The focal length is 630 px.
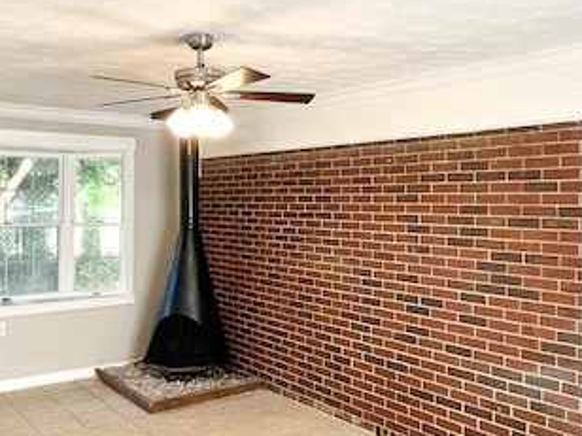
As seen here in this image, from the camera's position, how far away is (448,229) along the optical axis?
152 inches

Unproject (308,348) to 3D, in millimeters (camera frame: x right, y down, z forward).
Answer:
(132, 1002, 4902)

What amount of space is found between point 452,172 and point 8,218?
3.69 meters

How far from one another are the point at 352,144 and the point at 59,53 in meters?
2.11

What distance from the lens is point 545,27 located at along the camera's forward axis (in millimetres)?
2807

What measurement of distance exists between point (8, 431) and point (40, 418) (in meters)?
0.29

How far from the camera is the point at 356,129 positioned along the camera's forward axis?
14.5 ft

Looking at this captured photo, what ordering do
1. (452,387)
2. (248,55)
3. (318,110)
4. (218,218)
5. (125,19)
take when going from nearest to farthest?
(125,19) → (248,55) → (452,387) → (318,110) → (218,218)

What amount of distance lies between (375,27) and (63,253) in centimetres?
388

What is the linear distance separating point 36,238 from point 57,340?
91 centimetres

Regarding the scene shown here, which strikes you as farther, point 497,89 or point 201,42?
point 497,89

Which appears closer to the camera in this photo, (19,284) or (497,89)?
(497,89)

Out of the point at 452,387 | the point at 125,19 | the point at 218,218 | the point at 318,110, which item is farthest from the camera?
the point at 218,218

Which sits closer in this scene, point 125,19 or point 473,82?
point 125,19

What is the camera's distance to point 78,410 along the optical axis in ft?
15.6

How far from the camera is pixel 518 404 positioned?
3510mm

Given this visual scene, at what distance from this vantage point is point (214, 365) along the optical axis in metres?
5.36

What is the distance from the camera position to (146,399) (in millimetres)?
4750

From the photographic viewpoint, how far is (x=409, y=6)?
2.49m

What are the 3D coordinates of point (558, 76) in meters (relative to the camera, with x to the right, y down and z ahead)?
(1.38, -0.74, 3.29)

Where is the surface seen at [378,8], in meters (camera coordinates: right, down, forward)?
(0.35, -0.84, 2.51)

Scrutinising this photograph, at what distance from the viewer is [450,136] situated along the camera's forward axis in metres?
3.85

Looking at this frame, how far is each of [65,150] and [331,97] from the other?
2.49 meters
